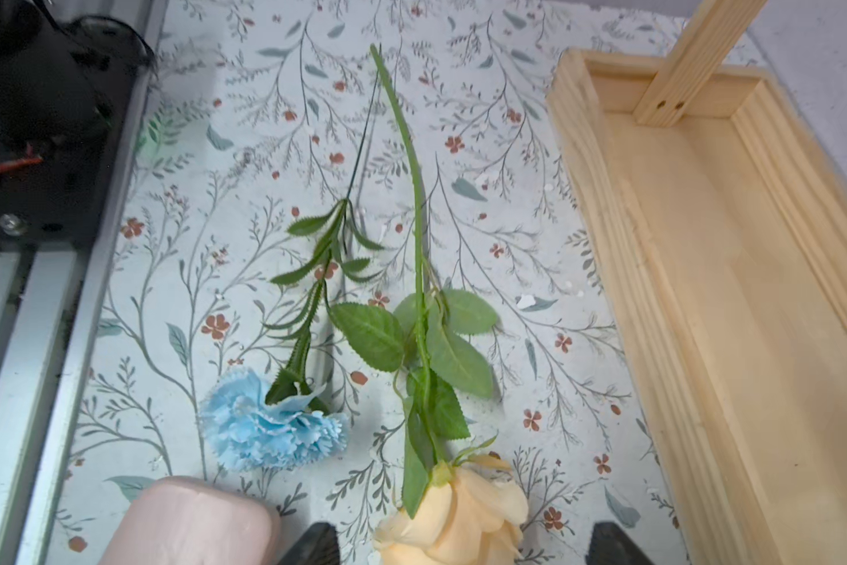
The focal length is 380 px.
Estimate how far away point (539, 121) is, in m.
0.387
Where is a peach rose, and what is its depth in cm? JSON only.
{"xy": [454, 545], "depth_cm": 17.7}
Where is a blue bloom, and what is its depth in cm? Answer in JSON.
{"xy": [268, 427], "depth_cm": 18.2}
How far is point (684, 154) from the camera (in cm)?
40.0
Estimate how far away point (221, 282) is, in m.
0.262
